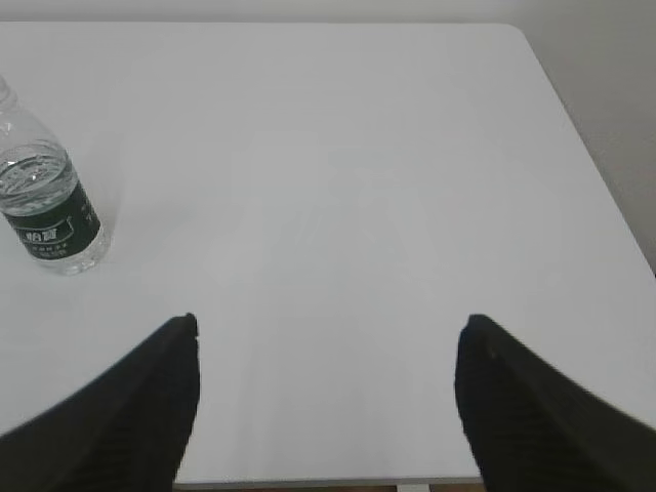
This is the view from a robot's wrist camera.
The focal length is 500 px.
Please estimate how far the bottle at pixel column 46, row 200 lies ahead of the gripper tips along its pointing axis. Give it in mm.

246 millimeters.

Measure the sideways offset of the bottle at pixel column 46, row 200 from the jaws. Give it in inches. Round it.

Left: 8 inches.

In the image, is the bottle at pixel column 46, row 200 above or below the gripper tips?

Above.

